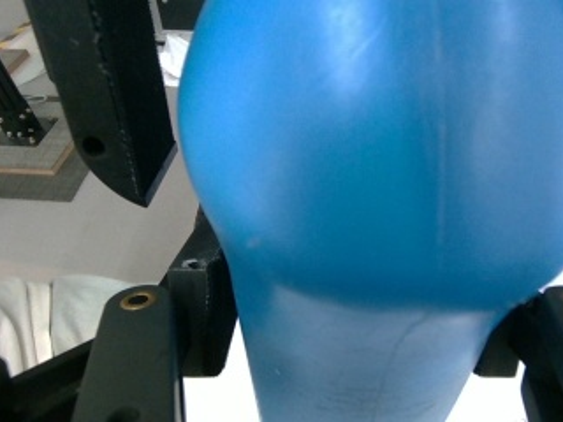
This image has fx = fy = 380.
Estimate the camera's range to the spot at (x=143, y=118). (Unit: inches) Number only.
2.5
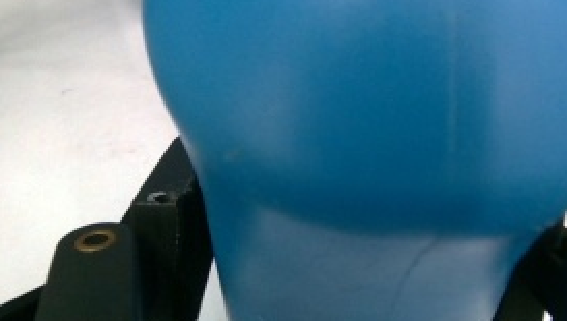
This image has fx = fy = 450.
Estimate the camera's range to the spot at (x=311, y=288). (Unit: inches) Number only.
2.6
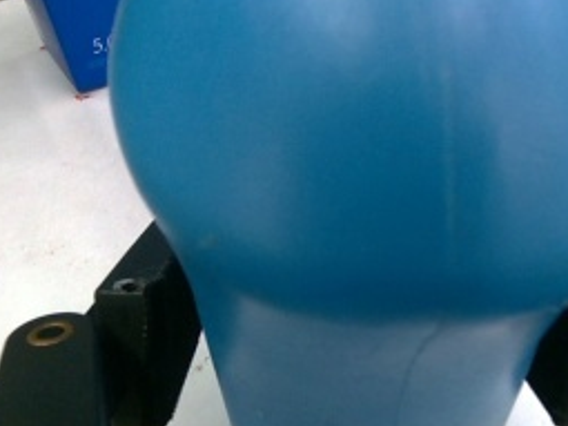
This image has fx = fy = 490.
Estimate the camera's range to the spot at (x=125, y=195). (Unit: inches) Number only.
10.6
